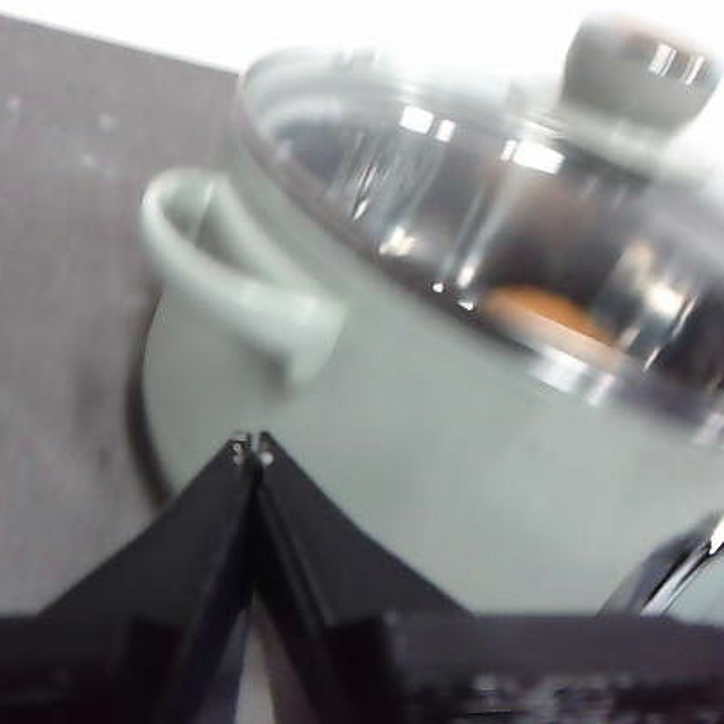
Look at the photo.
Lateral shift needed to align the end effector with the steamer at (x=382, y=404)?
right by 0.033 m

Distance the end effector must still advance to draw even with the steamer at (x=382, y=404)?
0.082 m

